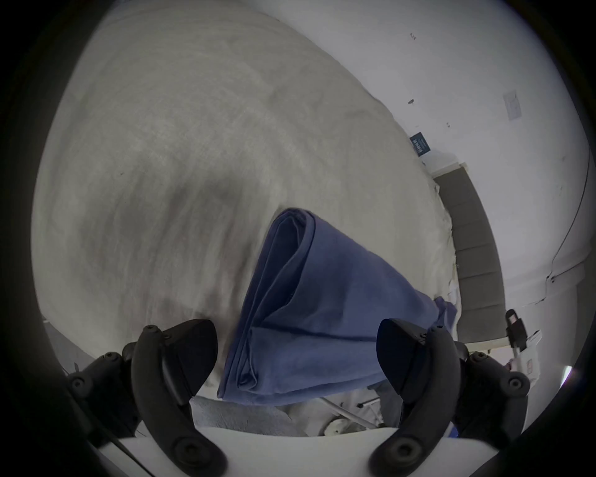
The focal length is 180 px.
Input: Give me the depth of the spot at (158, 273). Give it in millimetres. No need to be exact.
Output: approximately 69 mm
Input: Give me the depth of the spot at (437, 142). Give it in millimetres. No need to be exact.
Output: approximately 844 mm
Input: Give me the depth of the spot at (222, 162). Give it in millimetres. No need to be exact.
Output: approximately 103 mm
Input: Give me the depth of the spot at (388, 236). Give it in millimetres. No need to be exact.
Output: approximately 240 mm
Input: Give me the depth of the spot at (172, 157). Give it in millimetres. No need to be exact.
Output: approximately 82 mm
Input: Give me the depth of the spot at (400, 249). Give it in millimetres. No need to be exact.
Output: approximately 264 mm
Input: Estimate the true distance between the spot at (222, 162) and the spot at (158, 273). Give it in millimetres. No need to be exact.
Output: approximately 78 mm
